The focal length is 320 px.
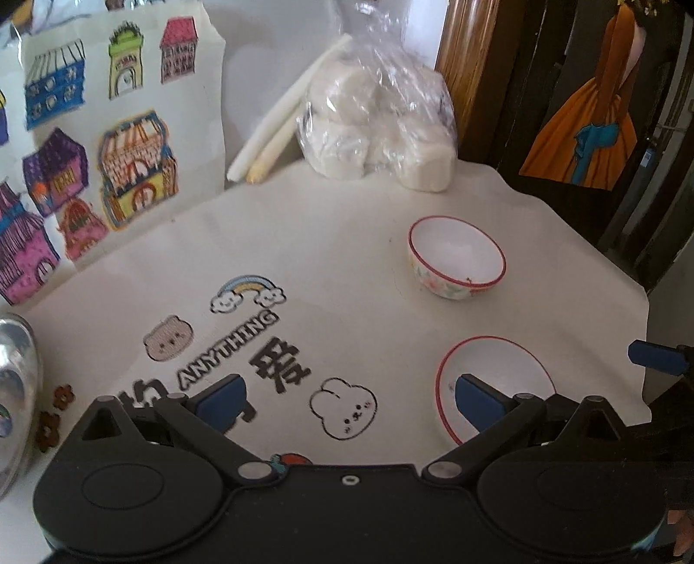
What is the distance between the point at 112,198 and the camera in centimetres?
23.0

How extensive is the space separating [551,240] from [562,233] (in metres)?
0.04

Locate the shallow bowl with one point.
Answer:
[495, 378]

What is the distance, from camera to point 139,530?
35 mm

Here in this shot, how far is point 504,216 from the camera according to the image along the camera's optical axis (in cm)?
38.1

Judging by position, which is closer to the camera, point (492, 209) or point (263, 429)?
point (263, 429)

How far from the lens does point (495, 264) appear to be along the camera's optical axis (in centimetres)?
26.5

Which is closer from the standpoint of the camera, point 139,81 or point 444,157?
point 139,81

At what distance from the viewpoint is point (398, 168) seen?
0.36 m

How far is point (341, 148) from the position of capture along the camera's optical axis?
0.34 m

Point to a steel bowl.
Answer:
[13,382]

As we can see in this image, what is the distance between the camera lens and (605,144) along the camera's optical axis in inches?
27.52

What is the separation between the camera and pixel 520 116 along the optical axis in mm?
578

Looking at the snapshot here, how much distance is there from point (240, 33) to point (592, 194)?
1179 mm

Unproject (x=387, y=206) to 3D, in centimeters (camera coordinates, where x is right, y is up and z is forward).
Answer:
(4.2, 10.5, 35.5)

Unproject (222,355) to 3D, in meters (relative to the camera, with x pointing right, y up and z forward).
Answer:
(-0.088, -0.038, 0.209)

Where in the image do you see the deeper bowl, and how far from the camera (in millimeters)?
(456,260), 291 millimeters

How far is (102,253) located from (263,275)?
17.6 centimetres

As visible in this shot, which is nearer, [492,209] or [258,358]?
[258,358]

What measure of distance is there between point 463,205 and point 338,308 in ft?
0.78
